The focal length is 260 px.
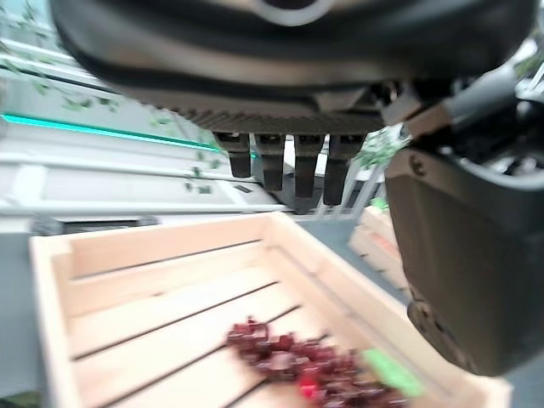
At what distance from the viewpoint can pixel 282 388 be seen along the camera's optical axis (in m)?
0.304

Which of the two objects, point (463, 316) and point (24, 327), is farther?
point (24, 327)

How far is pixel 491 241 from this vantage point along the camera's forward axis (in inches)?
2.22

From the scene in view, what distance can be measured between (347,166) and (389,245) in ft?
1.919

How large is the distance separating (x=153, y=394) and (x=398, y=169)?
320 mm

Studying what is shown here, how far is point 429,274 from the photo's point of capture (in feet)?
0.249

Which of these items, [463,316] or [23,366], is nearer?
[463,316]

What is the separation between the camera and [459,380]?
29.7 centimetres

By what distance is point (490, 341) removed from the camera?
0.230 ft

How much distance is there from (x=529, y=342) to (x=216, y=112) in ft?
0.335

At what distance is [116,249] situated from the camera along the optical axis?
296 millimetres

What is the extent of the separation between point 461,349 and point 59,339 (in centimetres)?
25.8

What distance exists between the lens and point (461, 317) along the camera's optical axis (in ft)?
0.239

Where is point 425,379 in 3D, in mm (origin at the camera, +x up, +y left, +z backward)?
(-214, -182, -326)

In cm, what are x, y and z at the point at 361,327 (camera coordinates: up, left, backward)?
(-17.3, -11.8, -38.5)

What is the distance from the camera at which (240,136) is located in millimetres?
124

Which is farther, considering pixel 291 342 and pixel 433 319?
pixel 291 342

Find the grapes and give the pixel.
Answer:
[297, 361]
